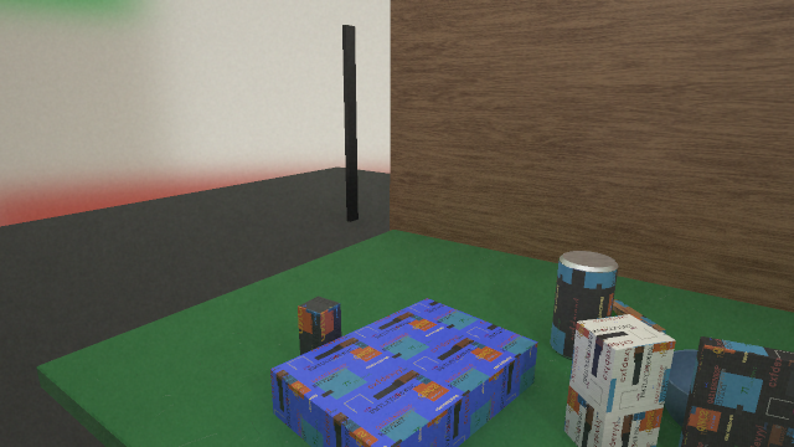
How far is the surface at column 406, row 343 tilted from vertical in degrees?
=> 90
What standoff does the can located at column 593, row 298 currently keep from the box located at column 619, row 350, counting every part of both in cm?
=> 10.0
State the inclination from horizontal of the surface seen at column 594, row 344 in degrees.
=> 89
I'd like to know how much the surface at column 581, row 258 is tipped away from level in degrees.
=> 1
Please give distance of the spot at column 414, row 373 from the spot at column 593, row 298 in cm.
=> 23.3
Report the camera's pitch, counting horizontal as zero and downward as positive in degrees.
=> 16
